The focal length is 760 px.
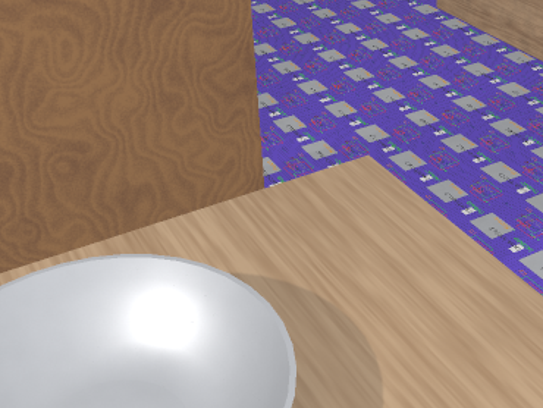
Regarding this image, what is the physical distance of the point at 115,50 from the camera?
0.680m

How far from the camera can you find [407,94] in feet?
8.121

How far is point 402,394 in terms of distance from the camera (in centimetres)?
38.0

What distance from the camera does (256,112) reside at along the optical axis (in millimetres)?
778

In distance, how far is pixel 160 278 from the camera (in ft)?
1.344

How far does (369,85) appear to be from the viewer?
8.335ft

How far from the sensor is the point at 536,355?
0.395 metres

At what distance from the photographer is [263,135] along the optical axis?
2.301 m

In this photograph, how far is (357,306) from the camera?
1.432 ft
